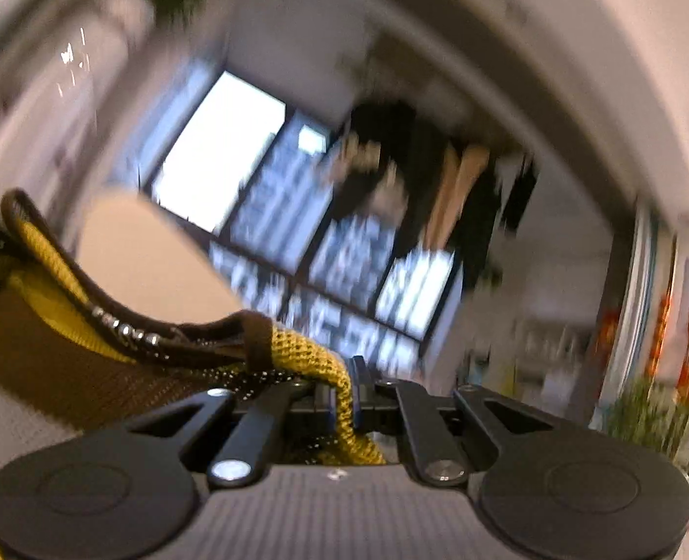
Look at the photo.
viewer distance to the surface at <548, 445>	6.0 centimetres.
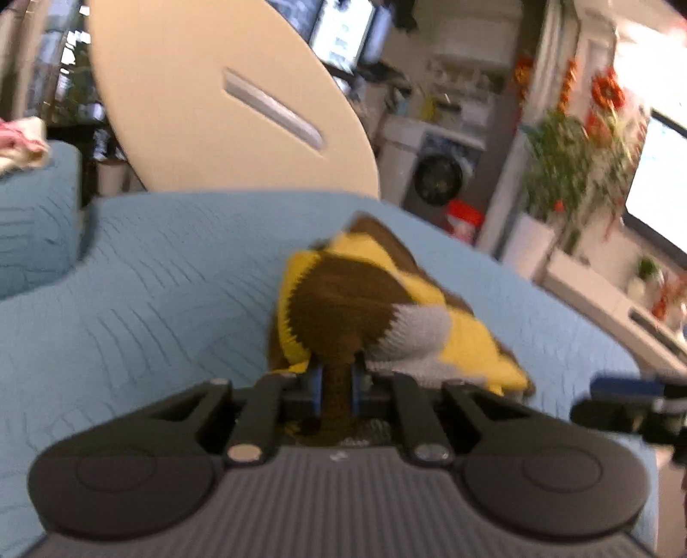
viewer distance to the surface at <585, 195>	155.4 centimetres.
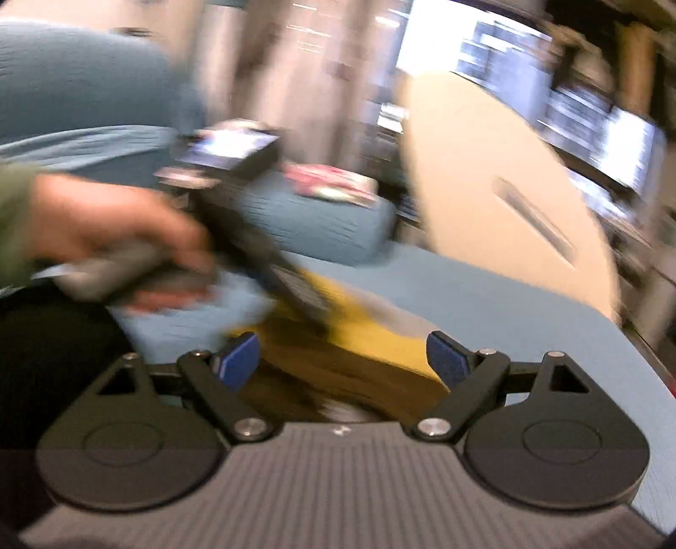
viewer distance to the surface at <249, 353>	12.4 centimetres.
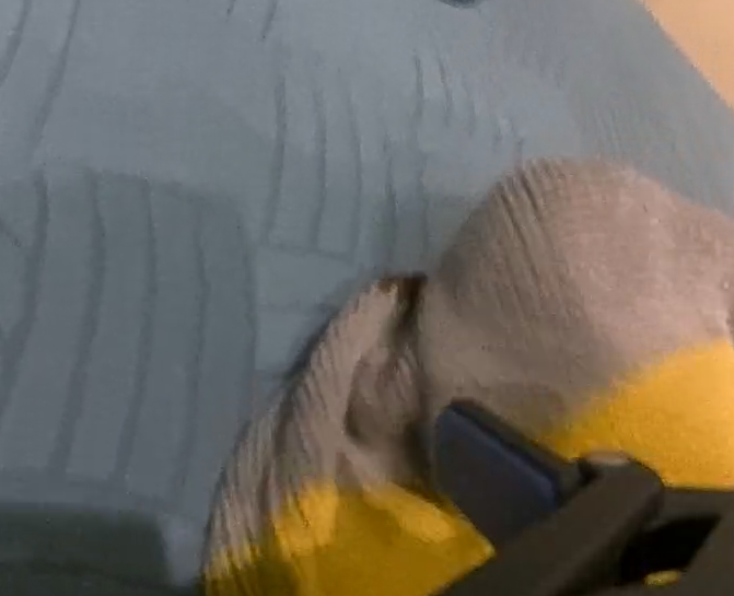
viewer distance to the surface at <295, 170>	25.7 centimetres.
